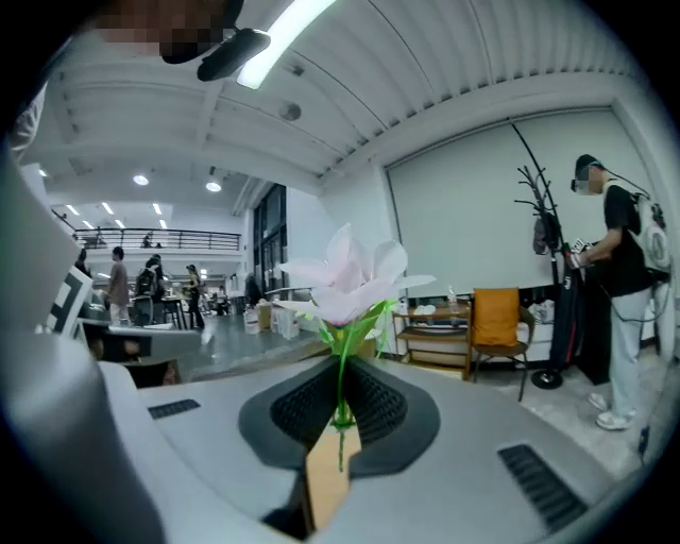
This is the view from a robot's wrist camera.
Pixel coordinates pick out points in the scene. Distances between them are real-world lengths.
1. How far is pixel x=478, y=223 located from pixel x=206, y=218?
801 centimetres.
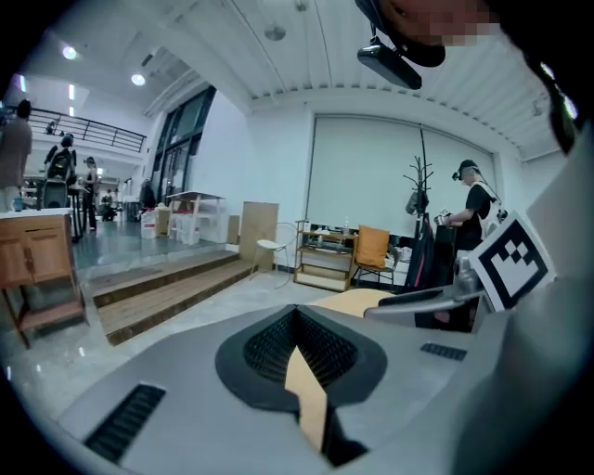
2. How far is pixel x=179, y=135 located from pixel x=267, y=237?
444 centimetres.
